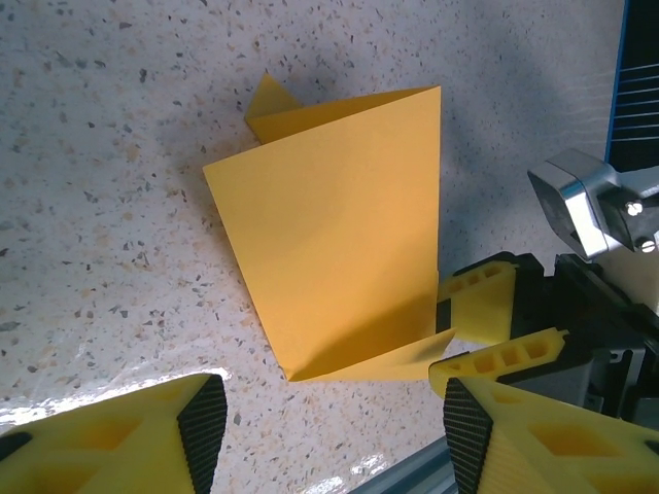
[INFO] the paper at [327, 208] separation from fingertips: 0.08 m
